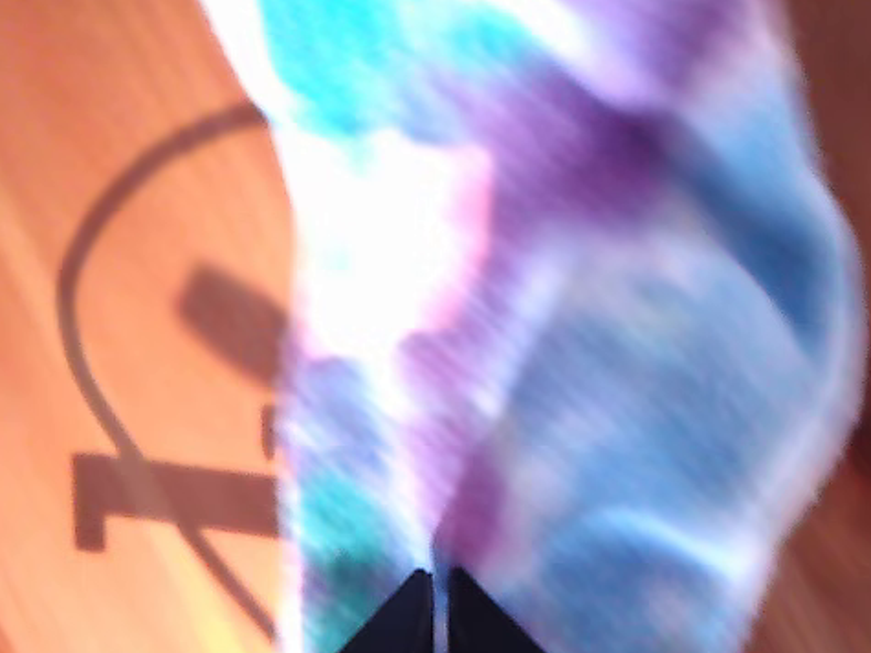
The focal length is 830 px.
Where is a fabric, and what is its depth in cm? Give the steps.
Position in the image: (574, 342)
Opposite edges: (280, 388), (861, 314)
Span in pixels = sqrt((861 - 280)^2 + (388 - 314)^2) = 586 px
Real span: about 9.0 cm
Depth = focal length * real span / span in pixels = 830 * 9.0 / 586 = 12.7 cm
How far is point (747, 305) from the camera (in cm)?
11.9
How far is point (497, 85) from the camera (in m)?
0.12
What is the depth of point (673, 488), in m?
0.12
